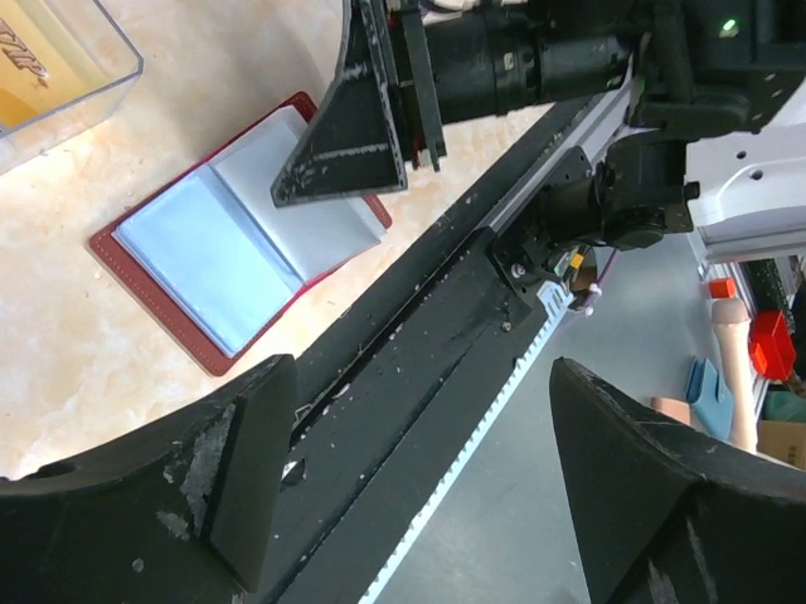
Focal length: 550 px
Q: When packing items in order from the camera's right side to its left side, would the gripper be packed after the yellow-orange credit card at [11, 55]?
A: no
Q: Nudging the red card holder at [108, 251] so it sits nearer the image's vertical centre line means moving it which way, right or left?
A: right
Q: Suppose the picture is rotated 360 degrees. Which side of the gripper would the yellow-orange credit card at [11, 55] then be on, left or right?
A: left
